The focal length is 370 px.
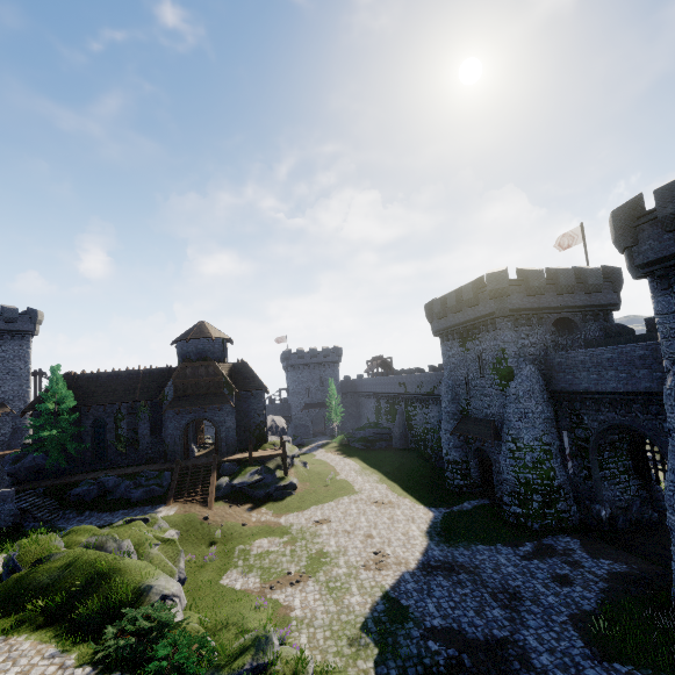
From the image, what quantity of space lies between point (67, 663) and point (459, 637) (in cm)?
1315

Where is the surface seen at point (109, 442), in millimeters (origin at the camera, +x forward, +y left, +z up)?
(36376, 21758, -10072)

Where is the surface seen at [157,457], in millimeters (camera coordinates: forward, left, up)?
(36927, 17532, -11740)

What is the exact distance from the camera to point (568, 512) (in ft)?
76.6

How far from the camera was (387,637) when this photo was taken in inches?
571

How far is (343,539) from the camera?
78.0ft

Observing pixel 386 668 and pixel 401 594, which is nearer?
pixel 386 668

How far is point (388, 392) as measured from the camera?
57.9 m

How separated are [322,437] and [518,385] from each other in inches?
1959

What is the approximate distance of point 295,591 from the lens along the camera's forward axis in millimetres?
18382

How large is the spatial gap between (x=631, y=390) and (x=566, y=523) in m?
9.48

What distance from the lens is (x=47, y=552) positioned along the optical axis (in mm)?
16907

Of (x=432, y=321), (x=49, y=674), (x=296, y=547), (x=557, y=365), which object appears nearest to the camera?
(x=49, y=674)

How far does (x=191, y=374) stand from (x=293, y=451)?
1294cm

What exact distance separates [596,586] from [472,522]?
351 inches

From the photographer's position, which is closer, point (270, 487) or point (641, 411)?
point (641, 411)

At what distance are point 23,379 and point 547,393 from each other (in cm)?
5811

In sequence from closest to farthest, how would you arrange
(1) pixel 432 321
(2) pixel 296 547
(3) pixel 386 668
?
1. (3) pixel 386 668
2. (2) pixel 296 547
3. (1) pixel 432 321

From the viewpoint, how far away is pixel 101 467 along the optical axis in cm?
3577

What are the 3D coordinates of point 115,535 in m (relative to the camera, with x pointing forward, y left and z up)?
(19.58, 11.41, -10.21)

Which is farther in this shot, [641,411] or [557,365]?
[557,365]

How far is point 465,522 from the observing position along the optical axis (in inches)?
996

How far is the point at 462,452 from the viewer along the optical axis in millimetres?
31962
